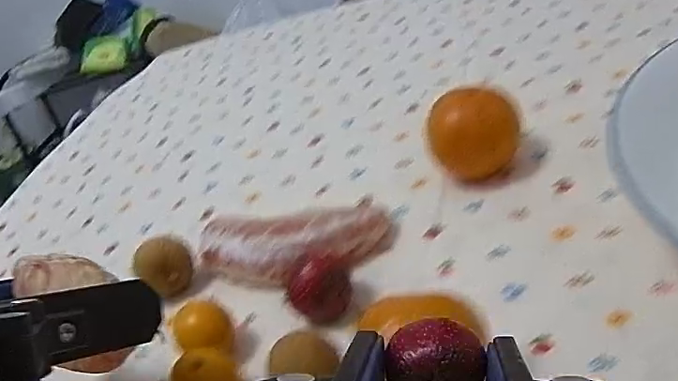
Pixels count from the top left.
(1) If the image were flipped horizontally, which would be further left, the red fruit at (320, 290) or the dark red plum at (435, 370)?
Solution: The dark red plum
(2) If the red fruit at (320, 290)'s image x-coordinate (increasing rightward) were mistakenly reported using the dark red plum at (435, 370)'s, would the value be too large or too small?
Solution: Too large
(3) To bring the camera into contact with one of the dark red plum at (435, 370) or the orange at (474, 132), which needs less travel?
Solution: The dark red plum
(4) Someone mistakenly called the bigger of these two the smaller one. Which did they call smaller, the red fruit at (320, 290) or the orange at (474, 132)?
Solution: The orange
